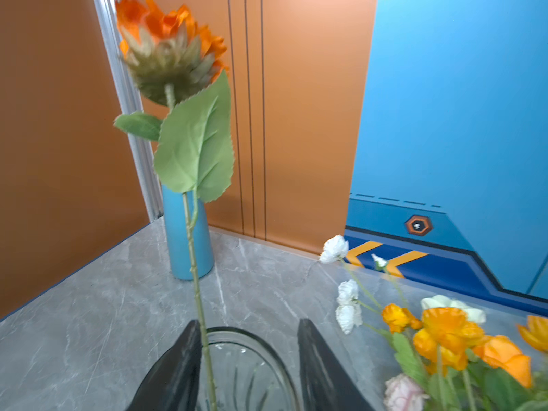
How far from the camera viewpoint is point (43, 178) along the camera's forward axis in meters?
0.476

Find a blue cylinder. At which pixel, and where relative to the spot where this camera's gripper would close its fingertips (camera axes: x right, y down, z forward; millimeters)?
(177, 241), offset (-187, 21, 360)

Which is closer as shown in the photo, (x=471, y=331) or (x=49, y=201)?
(x=471, y=331)

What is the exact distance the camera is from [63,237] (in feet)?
1.755

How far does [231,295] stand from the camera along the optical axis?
1.559 ft

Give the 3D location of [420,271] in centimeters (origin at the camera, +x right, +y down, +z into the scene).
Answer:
(31.3, 13.4, 54.3)

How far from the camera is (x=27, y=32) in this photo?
0.408 meters

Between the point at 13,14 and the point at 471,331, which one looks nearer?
the point at 471,331

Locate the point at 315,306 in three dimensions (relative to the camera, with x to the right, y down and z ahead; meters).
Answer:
(0.077, 0.181, 0.459)

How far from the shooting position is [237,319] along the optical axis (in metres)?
0.428

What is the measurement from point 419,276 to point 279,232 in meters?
0.327

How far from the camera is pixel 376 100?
438 millimetres

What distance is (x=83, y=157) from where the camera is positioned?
546 mm

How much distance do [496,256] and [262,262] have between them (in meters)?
0.448

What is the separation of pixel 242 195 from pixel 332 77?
34.2cm

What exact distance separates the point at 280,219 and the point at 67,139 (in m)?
0.562

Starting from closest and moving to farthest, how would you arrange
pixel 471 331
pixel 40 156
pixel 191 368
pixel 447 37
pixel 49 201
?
pixel 191 368 → pixel 471 331 → pixel 447 37 → pixel 40 156 → pixel 49 201

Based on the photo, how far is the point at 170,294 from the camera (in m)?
0.469
